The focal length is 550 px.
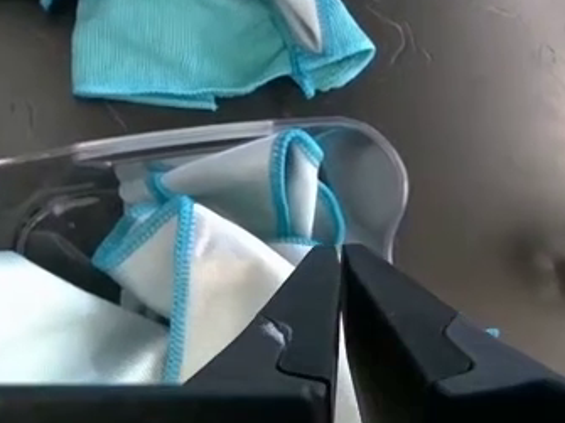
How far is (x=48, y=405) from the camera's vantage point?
0.035 metres

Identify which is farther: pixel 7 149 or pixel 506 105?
pixel 506 105

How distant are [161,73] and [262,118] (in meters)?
0.061

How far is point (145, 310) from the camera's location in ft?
0.783

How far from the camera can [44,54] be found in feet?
0.891

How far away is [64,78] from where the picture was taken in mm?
274

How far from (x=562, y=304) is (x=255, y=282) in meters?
0.274

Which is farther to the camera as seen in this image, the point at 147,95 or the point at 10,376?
the point at 147,95

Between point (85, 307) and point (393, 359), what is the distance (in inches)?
6.31

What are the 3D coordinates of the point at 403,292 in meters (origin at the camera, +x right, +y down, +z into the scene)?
(0.018, 0.012, 0.082)

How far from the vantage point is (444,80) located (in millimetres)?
346

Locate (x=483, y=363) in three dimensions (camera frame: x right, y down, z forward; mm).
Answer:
(23, 17, 63)

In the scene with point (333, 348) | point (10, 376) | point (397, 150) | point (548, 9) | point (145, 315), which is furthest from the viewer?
point (548, 9)

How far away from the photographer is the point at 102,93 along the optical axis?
26.9cm

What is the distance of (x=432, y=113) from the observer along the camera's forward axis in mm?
343

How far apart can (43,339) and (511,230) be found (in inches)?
11.50

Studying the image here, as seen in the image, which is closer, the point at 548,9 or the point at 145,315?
the point at 145,315

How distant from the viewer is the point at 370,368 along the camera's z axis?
0.086 meters

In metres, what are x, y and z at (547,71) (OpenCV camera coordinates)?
(0.185, -0.098, 0.372)

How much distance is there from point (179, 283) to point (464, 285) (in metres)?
0.218

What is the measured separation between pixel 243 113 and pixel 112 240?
11.0 cm

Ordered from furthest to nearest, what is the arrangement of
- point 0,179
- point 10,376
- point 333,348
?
point 0,179 → point 10,376 → point 333,348

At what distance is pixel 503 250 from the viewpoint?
0.360 metres
